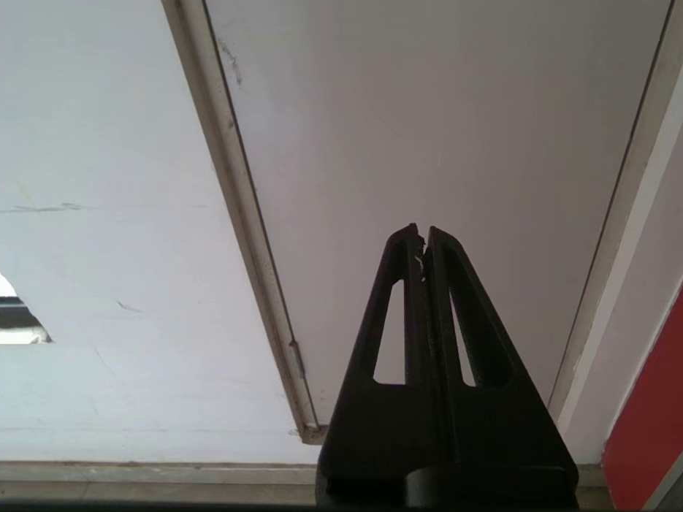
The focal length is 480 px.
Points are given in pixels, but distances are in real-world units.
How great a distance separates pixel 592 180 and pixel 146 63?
57.1 cm

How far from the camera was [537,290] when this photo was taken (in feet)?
2.447

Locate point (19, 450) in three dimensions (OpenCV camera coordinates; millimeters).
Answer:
(-766, 465, 1182)

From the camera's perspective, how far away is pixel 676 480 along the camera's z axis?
2.236ft

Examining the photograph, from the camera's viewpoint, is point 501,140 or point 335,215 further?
point 335,215

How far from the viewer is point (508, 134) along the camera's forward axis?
1.924 ft

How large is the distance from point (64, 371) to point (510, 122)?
3.016ft

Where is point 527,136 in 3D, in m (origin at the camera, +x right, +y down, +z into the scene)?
(0.237, -0.152, 0.585)

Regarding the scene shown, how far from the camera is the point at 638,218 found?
2.034 feet

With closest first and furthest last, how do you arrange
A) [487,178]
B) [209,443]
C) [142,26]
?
1. [142,26]
2. [487,178]
3. [209,443]

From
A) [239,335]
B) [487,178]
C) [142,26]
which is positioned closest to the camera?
[142,26]

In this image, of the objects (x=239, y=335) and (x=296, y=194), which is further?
(x=239, y=335)

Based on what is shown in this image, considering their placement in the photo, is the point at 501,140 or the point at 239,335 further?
the point at 239,335

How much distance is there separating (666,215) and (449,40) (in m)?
0.370

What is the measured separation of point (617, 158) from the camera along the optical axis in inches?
23.23

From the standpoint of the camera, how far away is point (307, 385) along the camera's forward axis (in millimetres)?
964

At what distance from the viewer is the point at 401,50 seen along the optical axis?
21.20 inches

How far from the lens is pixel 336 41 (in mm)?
541

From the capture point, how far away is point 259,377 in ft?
2.981

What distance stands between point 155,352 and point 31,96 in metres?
0.468

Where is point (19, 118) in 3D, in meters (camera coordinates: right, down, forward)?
(-0.392, -0.168, 0.611)

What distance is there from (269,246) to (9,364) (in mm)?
606

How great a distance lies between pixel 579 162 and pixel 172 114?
517 mm
